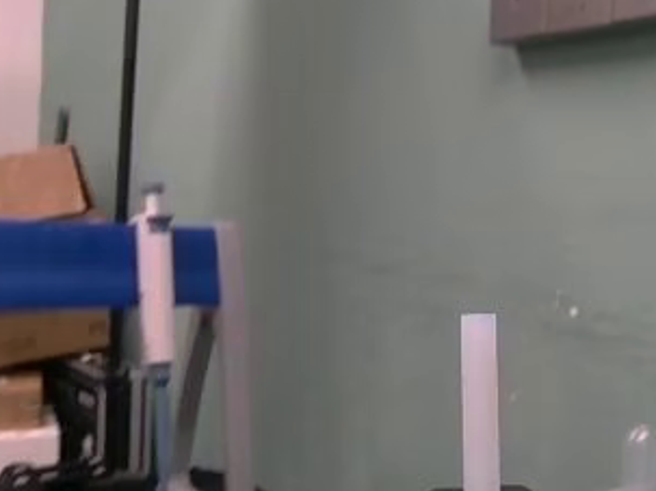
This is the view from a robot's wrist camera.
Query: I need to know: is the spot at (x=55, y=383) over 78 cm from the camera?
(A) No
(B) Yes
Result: (B) Yes
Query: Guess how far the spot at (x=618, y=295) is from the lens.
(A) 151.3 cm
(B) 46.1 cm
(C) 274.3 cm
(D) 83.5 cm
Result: (D) 83.5 cm
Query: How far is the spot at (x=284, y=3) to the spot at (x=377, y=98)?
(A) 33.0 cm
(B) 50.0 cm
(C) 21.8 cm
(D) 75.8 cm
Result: (A) 33.0 cm
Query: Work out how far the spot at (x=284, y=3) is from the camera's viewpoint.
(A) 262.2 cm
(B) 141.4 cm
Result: (B) 141.4 cm
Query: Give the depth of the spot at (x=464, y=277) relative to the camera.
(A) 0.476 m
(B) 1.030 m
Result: (B) 1.030 m
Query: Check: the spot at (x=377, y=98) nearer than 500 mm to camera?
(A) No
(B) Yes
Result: (A) No
